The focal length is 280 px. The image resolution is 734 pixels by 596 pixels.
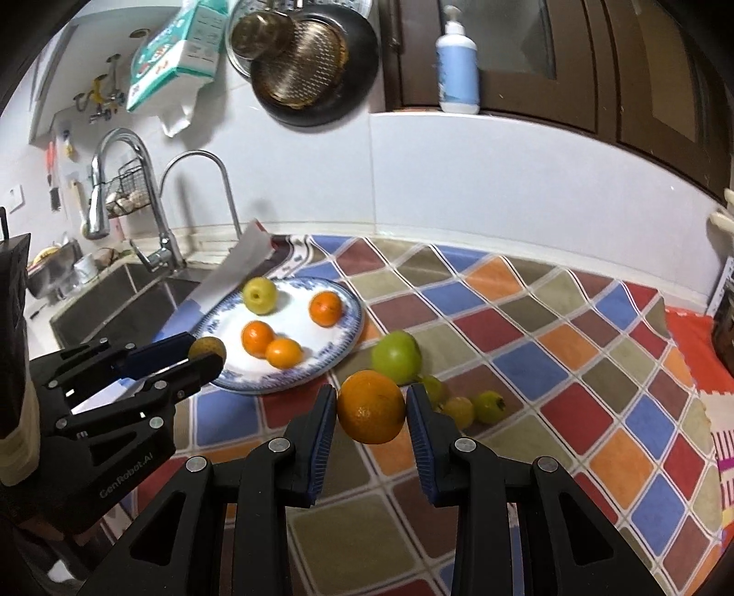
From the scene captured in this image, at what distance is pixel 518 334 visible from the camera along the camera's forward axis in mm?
305

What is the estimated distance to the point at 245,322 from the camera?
0.351 metres

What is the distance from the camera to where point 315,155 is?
0.412 metres

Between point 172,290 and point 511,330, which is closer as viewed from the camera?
point 511,330

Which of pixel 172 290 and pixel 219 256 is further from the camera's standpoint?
pixel 219 256

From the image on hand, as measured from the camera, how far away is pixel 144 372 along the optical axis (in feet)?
0.439

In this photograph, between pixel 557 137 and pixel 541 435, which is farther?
pixel 557 137

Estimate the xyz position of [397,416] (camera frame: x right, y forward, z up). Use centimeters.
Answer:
(1.1, 10.9, -4.1)

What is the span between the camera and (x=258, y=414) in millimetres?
239

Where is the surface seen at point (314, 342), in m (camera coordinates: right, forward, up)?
(-0.063, 0.313, -0.030)

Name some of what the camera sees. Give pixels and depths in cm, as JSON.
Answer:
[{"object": "checkered tablecloth", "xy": [550, 366], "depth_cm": 26.1}]

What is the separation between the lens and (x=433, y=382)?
235mm

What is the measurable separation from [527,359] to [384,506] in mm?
211

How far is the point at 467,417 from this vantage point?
208 millimetres

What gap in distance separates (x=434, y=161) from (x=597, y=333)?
1.096 ft

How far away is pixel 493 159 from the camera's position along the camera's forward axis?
12.96 inches

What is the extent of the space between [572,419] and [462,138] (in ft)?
1.223

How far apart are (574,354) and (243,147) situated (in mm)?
632
